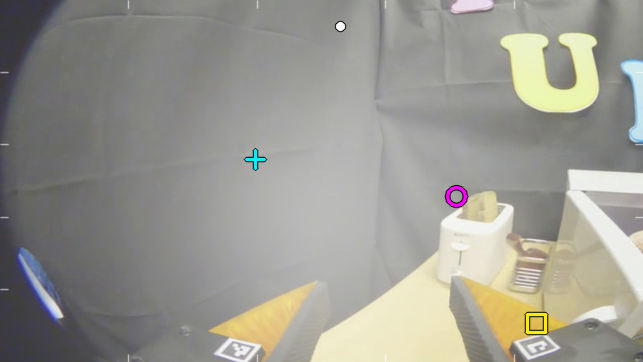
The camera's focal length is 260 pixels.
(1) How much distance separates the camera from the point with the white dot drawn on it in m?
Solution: Roughly 0.780m from the viewpoint.
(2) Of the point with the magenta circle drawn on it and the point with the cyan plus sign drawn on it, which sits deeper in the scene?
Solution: The farther one is the point with the magenta circle drawn on it.
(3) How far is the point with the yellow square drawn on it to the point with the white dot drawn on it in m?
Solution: About 1.000m.
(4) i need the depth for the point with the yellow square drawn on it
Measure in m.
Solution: I'd say 0.062m.
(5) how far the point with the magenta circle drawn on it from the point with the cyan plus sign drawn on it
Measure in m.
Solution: My estimate is 0.706m.
